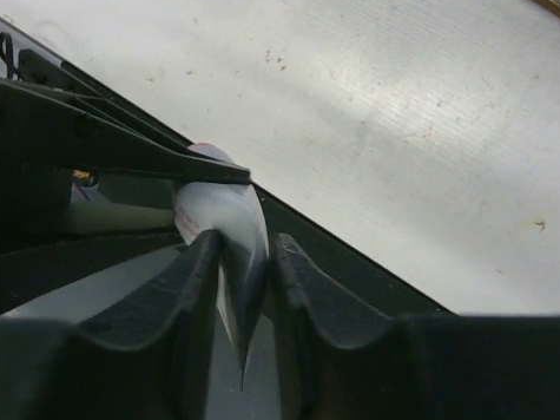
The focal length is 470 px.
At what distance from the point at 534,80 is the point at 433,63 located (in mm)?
66

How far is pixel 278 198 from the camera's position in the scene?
1.453 ft

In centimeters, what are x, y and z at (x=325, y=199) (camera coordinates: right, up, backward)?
(4.1, 0.9, -42.0)

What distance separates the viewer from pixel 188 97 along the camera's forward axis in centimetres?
44.6

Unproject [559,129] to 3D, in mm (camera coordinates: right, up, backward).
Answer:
(185, 54, -314)

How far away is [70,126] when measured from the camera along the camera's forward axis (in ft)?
0.454

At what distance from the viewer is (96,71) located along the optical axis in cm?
49.0

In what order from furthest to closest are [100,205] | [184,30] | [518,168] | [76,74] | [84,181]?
[84,181]
[76,74]
[184,30]
[518,168]
[100,205]

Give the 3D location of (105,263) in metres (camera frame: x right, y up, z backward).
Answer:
(-0.062, -0.019, -0.164)

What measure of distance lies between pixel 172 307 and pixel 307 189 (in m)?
0.346

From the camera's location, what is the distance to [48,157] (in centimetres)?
13.4

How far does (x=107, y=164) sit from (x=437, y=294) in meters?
0.330

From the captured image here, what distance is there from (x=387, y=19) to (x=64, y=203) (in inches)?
10.18

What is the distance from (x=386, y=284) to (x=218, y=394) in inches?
12.05

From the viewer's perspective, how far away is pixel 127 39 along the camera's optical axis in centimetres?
45.2

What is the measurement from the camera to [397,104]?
35.6cm

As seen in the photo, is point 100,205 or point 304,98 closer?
point 100,205

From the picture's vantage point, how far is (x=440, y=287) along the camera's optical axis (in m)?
0.402

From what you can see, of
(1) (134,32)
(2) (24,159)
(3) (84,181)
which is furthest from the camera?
(3) (84,181)

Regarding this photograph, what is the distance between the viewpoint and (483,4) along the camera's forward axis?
303 mm

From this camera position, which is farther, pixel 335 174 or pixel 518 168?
pixel 335 174

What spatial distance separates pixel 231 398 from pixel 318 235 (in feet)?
0.941

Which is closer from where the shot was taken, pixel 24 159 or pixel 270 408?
pixel 24 159
